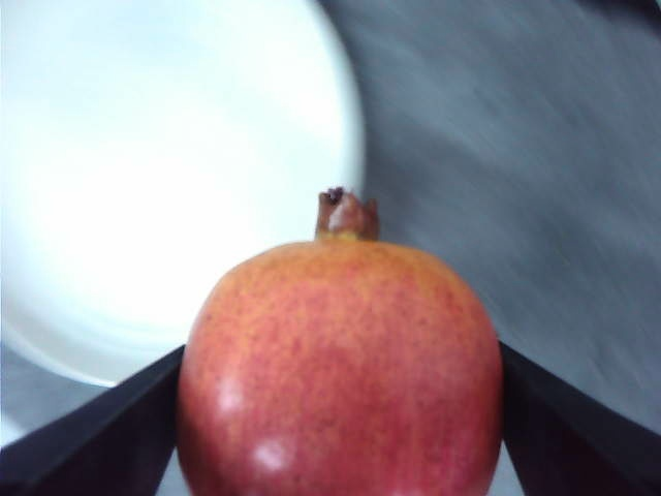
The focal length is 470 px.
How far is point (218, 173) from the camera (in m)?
0.21
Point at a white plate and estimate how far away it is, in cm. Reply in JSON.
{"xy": [178, 133], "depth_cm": 21.7}
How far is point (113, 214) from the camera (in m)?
0.22
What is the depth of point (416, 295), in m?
0.09
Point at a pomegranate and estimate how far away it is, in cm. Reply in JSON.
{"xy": [343, 369], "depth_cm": 8.2}
